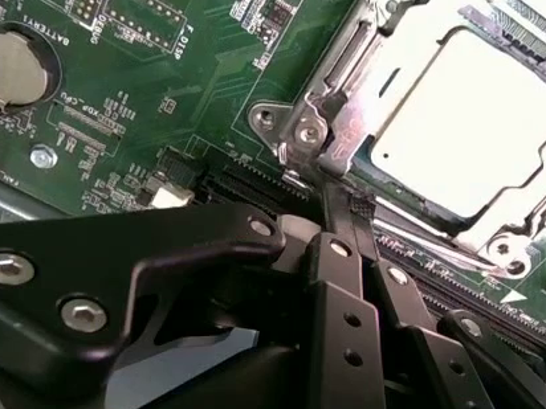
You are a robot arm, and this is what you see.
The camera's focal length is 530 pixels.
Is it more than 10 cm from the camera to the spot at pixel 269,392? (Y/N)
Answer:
N
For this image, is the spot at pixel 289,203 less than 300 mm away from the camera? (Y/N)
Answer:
Y
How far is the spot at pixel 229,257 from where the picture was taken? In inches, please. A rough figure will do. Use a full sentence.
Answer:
From the viewpoint of this photo, the spot at pixel 229,257 is 4 in away.
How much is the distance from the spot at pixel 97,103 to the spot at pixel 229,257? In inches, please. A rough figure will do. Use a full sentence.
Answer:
The 3D distance between the spot at pixel 97,103 and the spot at pixel 229,257 comes to 3 in.
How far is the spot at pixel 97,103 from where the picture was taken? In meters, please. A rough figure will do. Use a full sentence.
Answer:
In camera coordinates, the spot at pixel 97,103 has a depth of 0.16 m.
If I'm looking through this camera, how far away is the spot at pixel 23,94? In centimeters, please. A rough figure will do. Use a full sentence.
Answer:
From where the picture was taken, the spot at pixel 23,94 is about 15 cm away.
